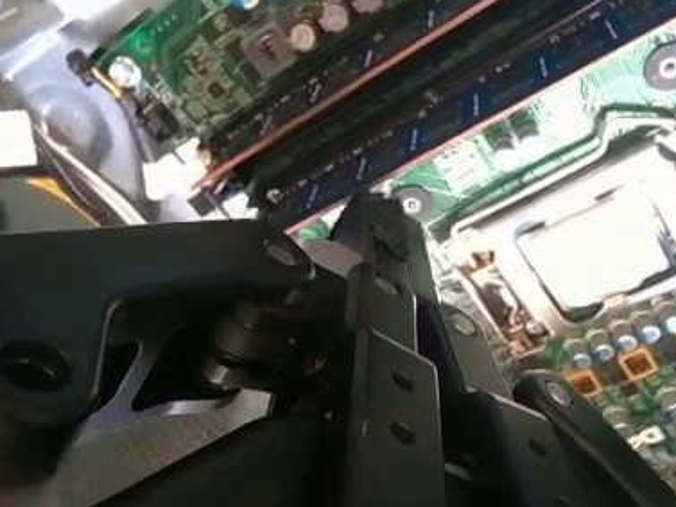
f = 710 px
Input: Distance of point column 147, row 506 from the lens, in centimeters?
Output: The depth is 6.6cm.
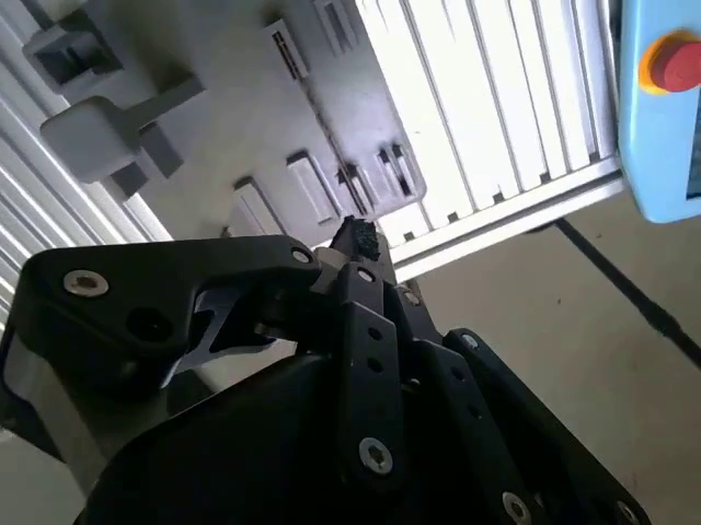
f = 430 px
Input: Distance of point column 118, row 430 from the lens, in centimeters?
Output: The depth is 6.3cm.
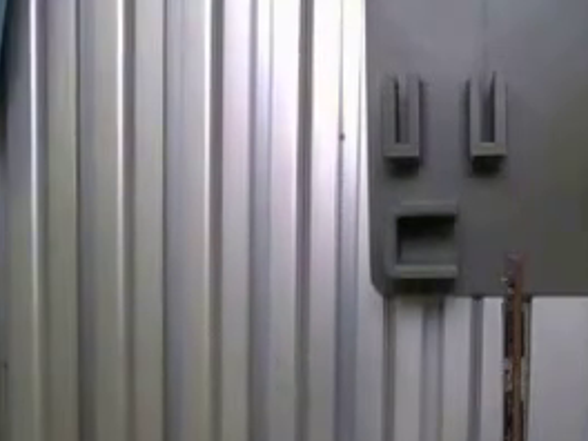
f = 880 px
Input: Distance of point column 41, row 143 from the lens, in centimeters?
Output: The depth is 42.5cm.
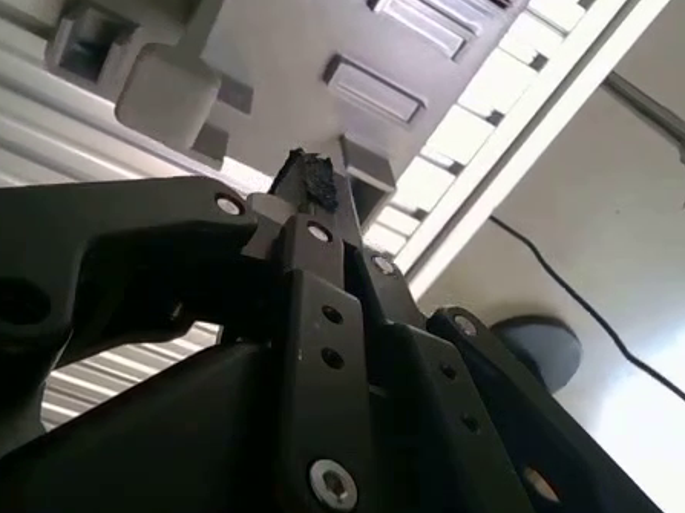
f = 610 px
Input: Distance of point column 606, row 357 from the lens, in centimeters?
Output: The depth is 167.5cm.
